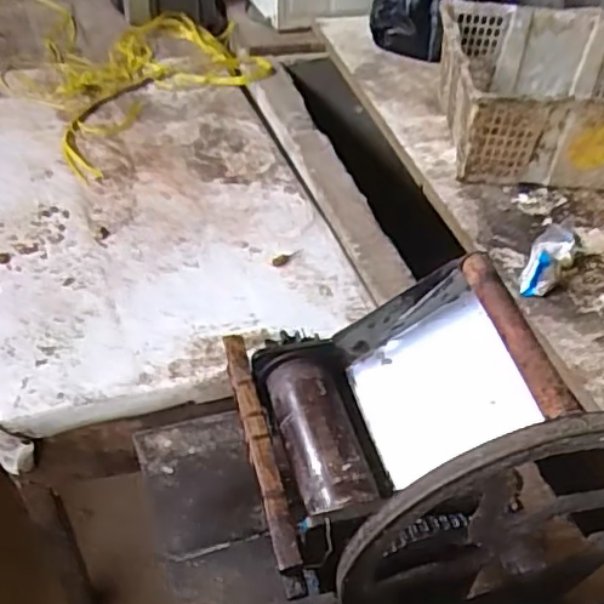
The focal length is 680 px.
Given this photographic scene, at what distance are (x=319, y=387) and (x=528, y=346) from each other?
0.17 metres

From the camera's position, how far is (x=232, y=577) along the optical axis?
0.67 meters

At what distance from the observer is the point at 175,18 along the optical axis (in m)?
1.63

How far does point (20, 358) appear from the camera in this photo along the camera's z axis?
2.974 feet

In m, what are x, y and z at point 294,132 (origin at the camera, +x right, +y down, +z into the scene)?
(-0.011, -0.304, 1.351)

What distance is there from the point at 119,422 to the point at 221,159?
1.912ft

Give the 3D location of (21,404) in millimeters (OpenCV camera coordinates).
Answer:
(-343, 130, 849)

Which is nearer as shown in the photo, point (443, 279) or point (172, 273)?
point (443, 279)

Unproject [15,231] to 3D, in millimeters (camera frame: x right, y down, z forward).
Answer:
(-428, -97, 1092)

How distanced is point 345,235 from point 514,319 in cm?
64.6

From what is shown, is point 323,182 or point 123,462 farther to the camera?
point 323,182

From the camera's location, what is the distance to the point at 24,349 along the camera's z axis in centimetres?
91.9

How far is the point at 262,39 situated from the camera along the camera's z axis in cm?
164.9

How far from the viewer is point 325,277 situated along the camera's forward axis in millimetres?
1064

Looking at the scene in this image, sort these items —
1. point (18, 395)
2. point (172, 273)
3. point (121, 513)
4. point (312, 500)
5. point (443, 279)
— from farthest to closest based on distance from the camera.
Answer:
point (121, 513)
point (172, 273)
point (18, 395)
point (443, 279)
point (312, 500)

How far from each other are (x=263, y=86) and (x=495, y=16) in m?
0.48

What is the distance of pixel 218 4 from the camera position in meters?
1.86

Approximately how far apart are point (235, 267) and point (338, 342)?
1.691 feet

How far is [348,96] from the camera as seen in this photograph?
169.0cm

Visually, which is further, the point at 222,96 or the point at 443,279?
the point at 222,96

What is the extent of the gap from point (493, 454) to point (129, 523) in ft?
3.91

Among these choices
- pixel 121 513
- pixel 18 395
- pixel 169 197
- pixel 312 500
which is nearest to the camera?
pixel 312 500

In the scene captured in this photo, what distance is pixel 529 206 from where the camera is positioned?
118.6cm
